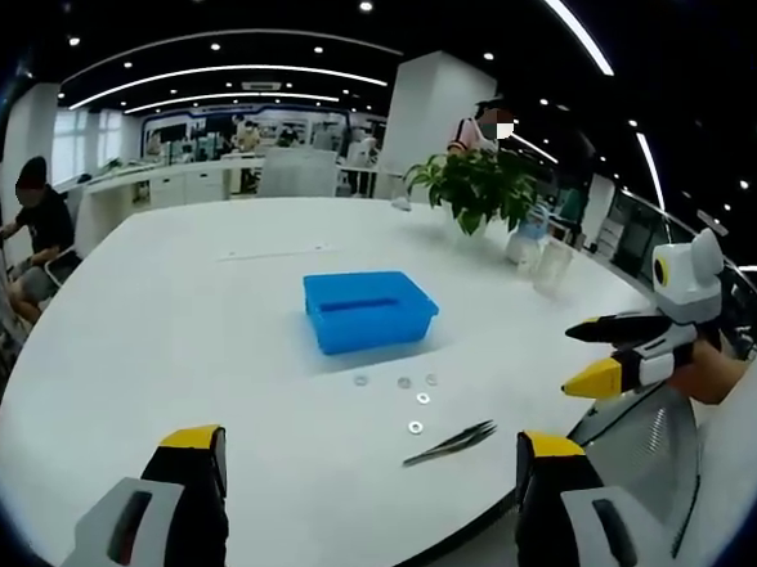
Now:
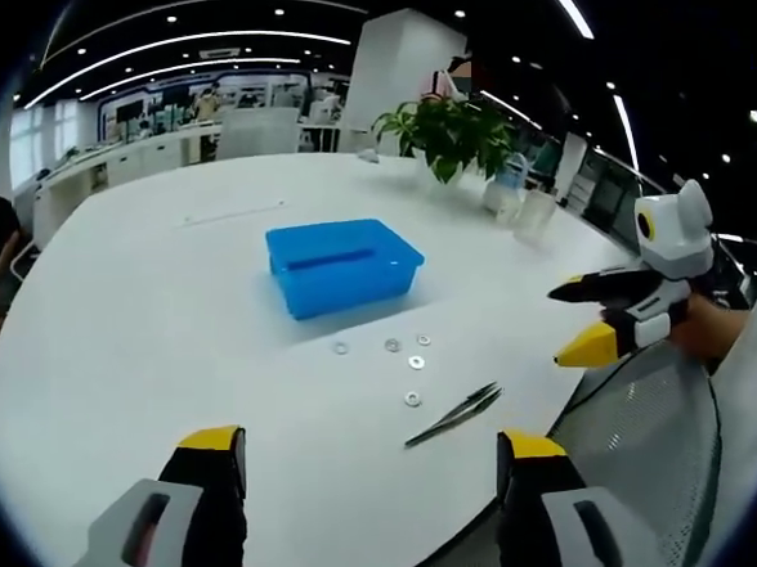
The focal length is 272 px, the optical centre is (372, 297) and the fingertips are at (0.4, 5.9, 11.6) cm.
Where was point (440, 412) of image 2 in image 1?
[439, 439]
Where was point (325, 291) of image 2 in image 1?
[351, 332]
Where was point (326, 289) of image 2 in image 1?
[352, 331]
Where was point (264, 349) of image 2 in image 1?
[294, 376]
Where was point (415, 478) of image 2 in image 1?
[409, 492]
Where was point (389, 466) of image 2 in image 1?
[389, 480]
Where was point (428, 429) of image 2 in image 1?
[426, 452]
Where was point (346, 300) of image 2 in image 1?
[369, 341]
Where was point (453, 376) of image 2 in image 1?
[455, 411]
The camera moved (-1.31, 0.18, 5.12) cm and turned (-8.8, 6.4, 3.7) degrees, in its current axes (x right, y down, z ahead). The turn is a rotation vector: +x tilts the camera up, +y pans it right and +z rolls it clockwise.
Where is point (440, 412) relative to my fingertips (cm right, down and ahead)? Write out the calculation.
Same point in image 1: (439, 439)
Lens distortion: too large to triangulate
Depth by eye ≈ 22.9 cm
Right of the camera ≈ 6.3 cm
Down from the camera ≈ 10.5 cm
From the fingertips = (right, down, depth) - fingertips = (6.3, 10.5, 22.9) - (0.4, 5.9, 11.6) = (5.9, 4.6, 11.3) cm
Would closing now pinch that exact spot? no
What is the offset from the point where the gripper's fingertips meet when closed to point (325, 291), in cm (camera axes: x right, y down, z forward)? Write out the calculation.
Same point in image 1: (351, 332)
Lens distortion: small
Corrected for the turn = (351, 332) rotated by (8.8, -6.4, -3.7) degrees = (321, 292)
Disparity in x = 321 - 325 = -4 px, too small to triangulate
Depth by eye ≈ 27.7 cm
Right of the camera = (x - centre x) × depth / focal length = (325 - 372) × 27.7 / 272 = -4.8 cm
Down from the camera = (y - centre y) × depth / focal length = (291 - 297) × 27.7 / 272 = -0.6 cm
From the fingertips = (right, down, depth) - fingertips = (-4.8, -0.6, 27.7) - (0.4, 5.9, 11.6) = (-5.2, -6.5, 16.1) cm
Would closing now pinch that exact spot? no
